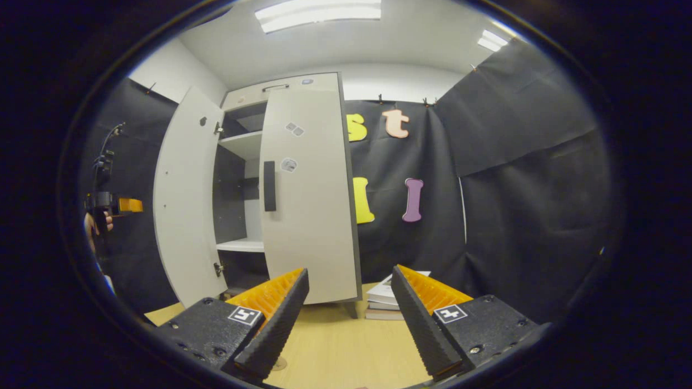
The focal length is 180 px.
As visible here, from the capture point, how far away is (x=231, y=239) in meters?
0.618

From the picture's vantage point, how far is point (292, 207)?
477 millimetres

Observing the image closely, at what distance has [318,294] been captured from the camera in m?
0.453

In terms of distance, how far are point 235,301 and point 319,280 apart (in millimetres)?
440

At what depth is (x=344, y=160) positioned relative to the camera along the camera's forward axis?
20.16 inches

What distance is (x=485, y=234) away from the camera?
0.784 metres

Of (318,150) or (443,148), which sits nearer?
(318,150)

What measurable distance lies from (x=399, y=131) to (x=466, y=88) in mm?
611

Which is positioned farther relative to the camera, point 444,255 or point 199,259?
point 444,255

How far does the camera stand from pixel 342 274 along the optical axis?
1.552 feet

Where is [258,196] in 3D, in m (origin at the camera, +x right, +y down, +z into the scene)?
(-0.413, 0.008, 0.774)

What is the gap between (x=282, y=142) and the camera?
1.640 feet

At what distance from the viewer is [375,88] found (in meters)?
1.238

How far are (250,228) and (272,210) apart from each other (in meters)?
0.417

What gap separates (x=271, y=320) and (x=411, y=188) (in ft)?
3.492

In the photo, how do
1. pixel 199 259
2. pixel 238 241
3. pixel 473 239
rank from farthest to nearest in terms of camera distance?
pixel 473 239
pixel 238 241
pixel 199 259

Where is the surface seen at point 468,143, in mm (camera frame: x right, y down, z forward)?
(748, -366, 865)

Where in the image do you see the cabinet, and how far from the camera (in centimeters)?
[307, 218], 47.8 centimeters
